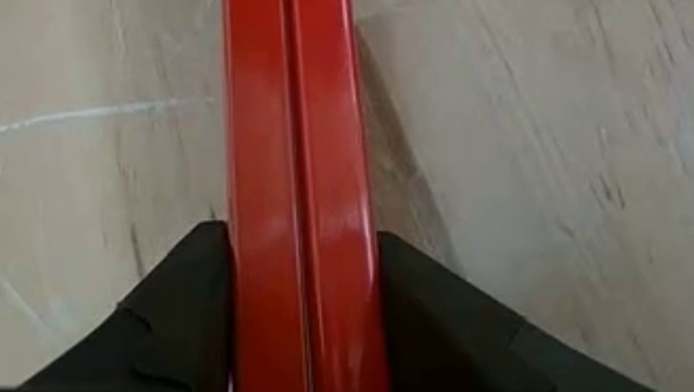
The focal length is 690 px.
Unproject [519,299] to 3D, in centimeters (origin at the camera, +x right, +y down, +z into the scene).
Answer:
(2.7, 1.6, 11.6)

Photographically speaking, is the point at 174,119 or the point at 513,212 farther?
the point at 174,119

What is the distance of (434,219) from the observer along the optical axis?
12.2 centimetres

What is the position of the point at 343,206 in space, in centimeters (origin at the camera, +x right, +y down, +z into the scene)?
(-0.1, 0.1, 9.4)

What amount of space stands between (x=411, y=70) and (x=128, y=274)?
6.9cm

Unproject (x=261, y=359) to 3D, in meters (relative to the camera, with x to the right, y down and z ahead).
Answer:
(-0.011, 0.021, 0.089)

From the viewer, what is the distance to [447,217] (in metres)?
0.121

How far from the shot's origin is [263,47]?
0.101m

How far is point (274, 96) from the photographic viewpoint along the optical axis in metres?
0.099

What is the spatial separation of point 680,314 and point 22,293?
123mm

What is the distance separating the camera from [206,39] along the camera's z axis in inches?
5.54

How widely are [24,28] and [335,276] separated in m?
0.113

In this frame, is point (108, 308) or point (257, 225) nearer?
point (257, 225)

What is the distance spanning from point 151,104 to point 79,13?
33 mm

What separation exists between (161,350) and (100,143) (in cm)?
8.9

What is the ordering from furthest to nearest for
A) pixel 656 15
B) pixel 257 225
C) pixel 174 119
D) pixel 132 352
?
pixel 174 119 > pixel 656 15 > pixel 257 225 > pixel 132 352

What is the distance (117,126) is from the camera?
143mm

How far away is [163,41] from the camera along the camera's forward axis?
0.144 meters

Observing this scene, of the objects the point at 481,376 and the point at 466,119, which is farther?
the point at 466,119

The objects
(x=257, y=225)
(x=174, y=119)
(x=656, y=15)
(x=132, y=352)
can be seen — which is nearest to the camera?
(x=132, y=352)

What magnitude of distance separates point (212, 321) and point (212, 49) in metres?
0.079

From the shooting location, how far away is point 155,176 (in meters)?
0.138

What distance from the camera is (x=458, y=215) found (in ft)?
0.397
